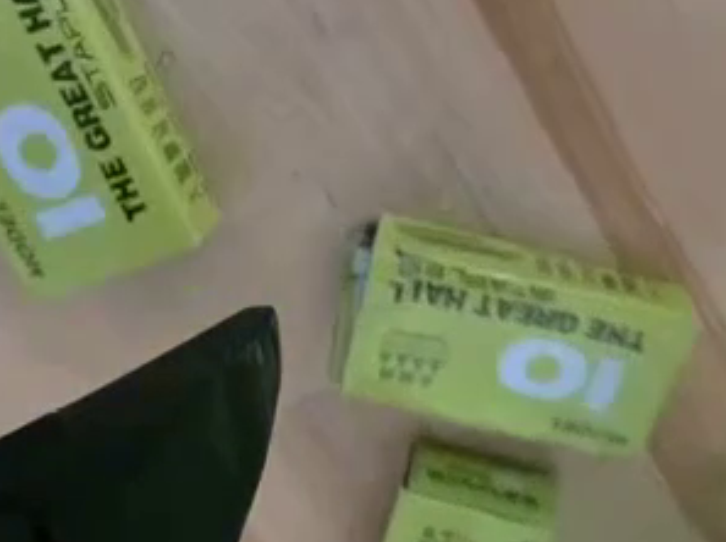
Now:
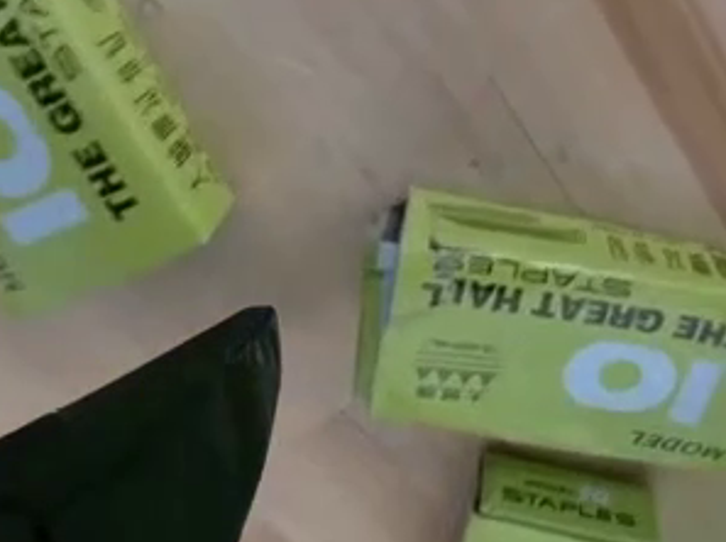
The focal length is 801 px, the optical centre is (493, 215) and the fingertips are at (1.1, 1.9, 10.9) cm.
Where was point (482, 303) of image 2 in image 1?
[435, 301]
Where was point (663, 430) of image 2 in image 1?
[576, 418]
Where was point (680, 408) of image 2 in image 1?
[591, 399]
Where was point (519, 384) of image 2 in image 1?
[462, 371]
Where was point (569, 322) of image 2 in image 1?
[503, 320]
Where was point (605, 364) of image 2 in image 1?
[531, 358]
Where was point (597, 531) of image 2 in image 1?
[506, 509]
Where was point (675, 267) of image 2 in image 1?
[589, 281]
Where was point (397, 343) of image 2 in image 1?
[365, 331]
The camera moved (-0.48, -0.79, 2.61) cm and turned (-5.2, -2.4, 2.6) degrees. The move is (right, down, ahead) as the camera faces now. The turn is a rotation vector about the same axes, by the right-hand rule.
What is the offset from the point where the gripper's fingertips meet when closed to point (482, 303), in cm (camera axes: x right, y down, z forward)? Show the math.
Same point in image 1: (435, 301)
Lens distortion: small
With the camera's turn undone = (435, 301) rotated by (5.2, 2.4, -2.6) degrees = (471, 230)
Shift in y = 230 - 303 = -73 px
Pixels from centre = 230 - 215 = 15 px
Depth = (focal length * move down - pixels from centre * move ahead) / shift = (801 * (-0.79) - 15 * 2.61) / (-73) = (-632.79 - 39.15) / (-73) = -671.94 / (-73) = 9.2 cm
Right of the camera = (x - centre x) * depth / focal length = (482 - 493) * 9.2 / 801 = -0.1 cm
Down from the camera = (y - centre y) * depth / focal length = (303 - 215) * 9.2 / 801 = 1.0 cm
Offset = (right, down, depth) - fingertips = (-0.1, 1.0, 9.2) - (1.1, 1.9, 10.9) = (-1.2, -0.9, -1.7) cm
Would closing now pinch that exact spot? maybe
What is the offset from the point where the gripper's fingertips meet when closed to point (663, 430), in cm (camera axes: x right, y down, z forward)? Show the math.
Same point in image 1: (576, 418)
Lens distortion: small
With the camera's turn undone = (576, 418) rotated by (5.2, 2.4, -2.6) degrees = (616, 338)
Shift in y = 338 - 430 = -92 px
Pixels from centre = 338 - 215 = 123 px
Depth = (focal length * move down - pixels from centre * move ahead) / shift = (801 * (-0.79) - 123 * 2.61) / (-92) = (-632.79 - 321.03) / (-92) = -953.82 / (-92) = 10.4 cm
Right of the camera = (x - centre x) * depth / focal length = (663 - 493) * 10.4 / 801 = 2.2 cm
Down from the camera = (y - centre y) * depth / focal length = (430 - 215) * 10.4 / 801 = 2.8 cm
Offset = (right, down, depth) - fingertips = (2.2, 2.8, 10.4) - (1.1, 1.9, 10.9) = (1.1, 0.9, -0.5) cm
Would closing now pinch that exact spot? yes
